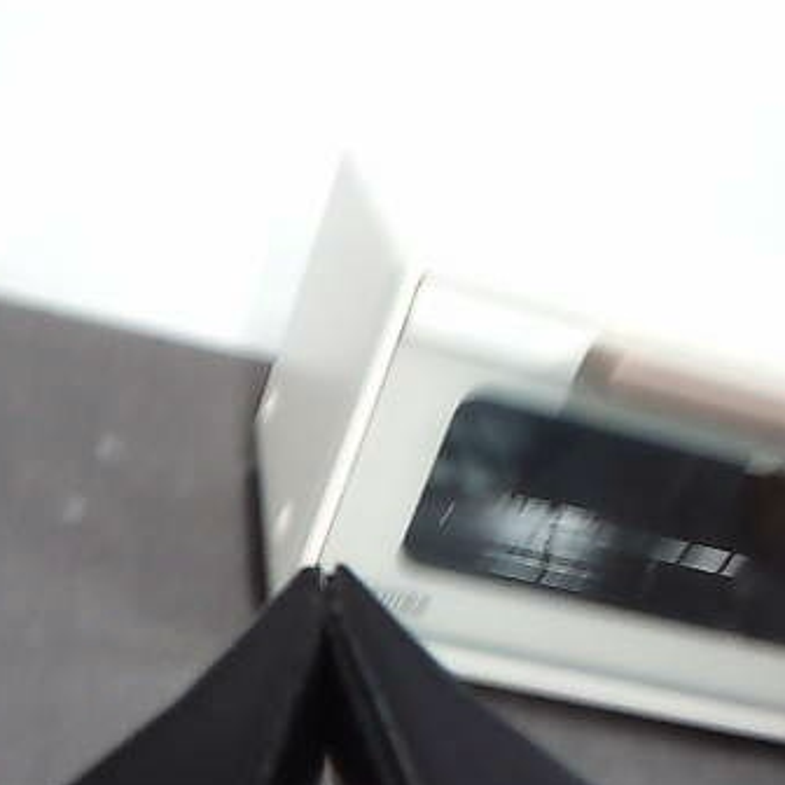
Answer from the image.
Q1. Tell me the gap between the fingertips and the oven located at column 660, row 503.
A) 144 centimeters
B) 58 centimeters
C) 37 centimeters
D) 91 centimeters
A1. C

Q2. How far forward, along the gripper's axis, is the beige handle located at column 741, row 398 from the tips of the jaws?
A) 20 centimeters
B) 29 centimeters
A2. B

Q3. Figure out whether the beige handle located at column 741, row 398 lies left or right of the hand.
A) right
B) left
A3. A

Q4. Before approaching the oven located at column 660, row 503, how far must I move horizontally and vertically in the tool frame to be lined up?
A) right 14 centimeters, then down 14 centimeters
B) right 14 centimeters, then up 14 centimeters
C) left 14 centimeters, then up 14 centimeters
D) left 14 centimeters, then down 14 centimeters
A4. A

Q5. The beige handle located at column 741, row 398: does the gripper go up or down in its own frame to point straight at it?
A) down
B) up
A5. A

